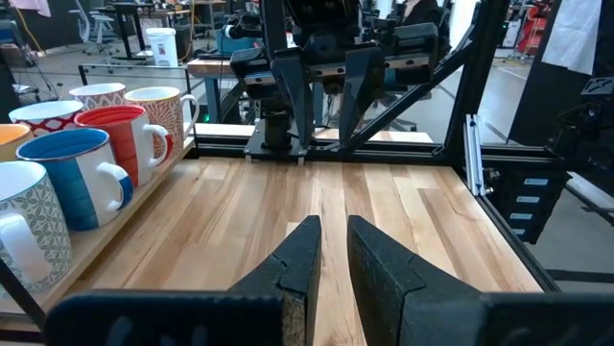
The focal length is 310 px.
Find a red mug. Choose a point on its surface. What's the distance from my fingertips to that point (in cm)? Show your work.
Where the fingertips would meet: pixel (338, 229), depth: about 11.0 cm
Red mug: pixel (122, 120), depth: about 43.4 cm
Ahead = object depth - fingertip depth = 43.4 - 11.0 = 32.4 cm
Right of the fingertips: about -27.3 cm
Down from the fingertips: about -9.6 cm
Straight-line distance = sqrt(ahead^2 + right^2 + down^2) = sqrt(32.4^2 + (-27.3)^2 + (-9.6)^2) = 43.4 cm
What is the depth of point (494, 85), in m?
3.798
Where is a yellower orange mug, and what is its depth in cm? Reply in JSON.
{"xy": [15, 134], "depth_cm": 37.0}
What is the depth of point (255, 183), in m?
0.566
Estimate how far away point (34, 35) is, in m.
4.332
